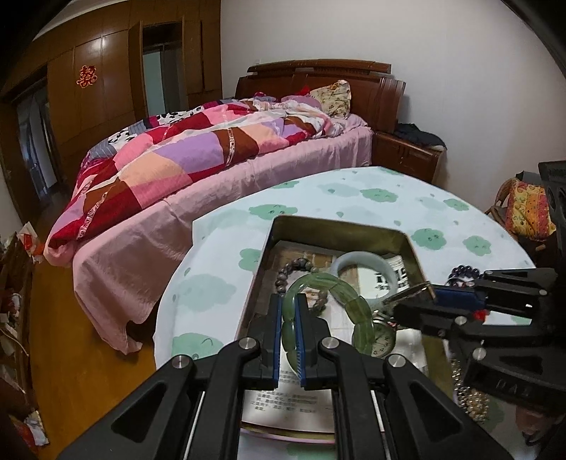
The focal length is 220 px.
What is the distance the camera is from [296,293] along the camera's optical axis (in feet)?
0.402

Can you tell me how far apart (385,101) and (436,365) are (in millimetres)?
1786

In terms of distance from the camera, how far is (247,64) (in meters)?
2.154

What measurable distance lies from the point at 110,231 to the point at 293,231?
60.6 centimetres

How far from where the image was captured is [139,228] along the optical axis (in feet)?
1.828

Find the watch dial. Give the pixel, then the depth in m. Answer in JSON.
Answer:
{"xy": [384, 337], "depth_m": 0.137}

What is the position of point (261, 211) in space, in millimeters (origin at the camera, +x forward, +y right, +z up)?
(300, -33, 45)

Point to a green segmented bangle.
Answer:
(339, 293)

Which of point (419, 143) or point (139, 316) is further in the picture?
point (419, 143)

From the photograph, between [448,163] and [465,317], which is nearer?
[465,317]

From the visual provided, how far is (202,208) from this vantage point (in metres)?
0.700

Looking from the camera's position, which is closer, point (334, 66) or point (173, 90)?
point (334, 66)

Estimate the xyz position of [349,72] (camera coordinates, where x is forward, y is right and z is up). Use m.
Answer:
(1.381, 0.551, 1.479)

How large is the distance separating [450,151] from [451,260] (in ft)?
5.670

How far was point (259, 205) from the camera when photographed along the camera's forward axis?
1.021ft

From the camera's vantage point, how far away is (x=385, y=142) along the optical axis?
1.361 meters

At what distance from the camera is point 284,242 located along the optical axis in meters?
0.248

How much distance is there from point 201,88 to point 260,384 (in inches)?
139.48

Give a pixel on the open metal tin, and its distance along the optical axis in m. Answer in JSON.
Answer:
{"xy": [339, 226], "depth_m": 0.226}

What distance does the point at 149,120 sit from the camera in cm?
138.9
